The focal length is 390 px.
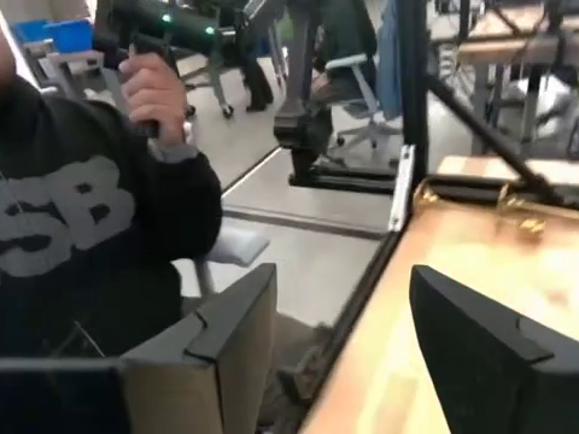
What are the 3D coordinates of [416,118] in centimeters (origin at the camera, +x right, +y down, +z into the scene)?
(21.2, -16.4, 64.0)

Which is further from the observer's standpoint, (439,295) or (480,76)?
(480,76)

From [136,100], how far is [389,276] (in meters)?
0.405

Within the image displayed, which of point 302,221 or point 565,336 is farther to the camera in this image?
point 302,221

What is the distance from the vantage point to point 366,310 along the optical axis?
1.715ft

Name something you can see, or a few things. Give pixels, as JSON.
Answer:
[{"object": "dark sweatshirt", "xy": [47, 229]}]

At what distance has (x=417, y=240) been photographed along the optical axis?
2.043ft

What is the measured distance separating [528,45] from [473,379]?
1.877 metres

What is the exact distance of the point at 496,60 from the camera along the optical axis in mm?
1629

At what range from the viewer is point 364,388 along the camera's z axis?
16.79 inches

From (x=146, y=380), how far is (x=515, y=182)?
742 millimetres

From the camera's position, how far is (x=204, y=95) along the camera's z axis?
4929 millimetres

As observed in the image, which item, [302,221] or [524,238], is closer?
[524,238]

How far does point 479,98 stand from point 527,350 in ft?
6.659

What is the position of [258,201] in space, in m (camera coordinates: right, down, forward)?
(-0.197, -0.100, 2.585)

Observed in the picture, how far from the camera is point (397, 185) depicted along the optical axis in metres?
0.672

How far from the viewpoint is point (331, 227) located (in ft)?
7.031

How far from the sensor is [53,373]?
0.036 meters
